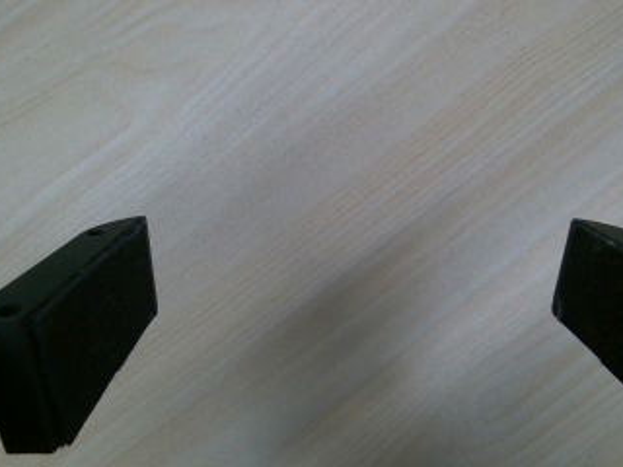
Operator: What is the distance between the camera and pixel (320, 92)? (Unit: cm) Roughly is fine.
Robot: Roughly 16 centimetres from the viewpoint.
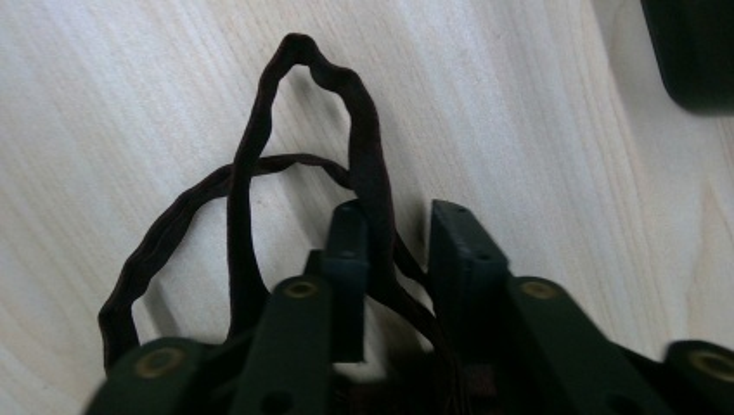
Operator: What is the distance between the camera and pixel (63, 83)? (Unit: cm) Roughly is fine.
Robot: Roughly 10 centimetres from the viewpoint.
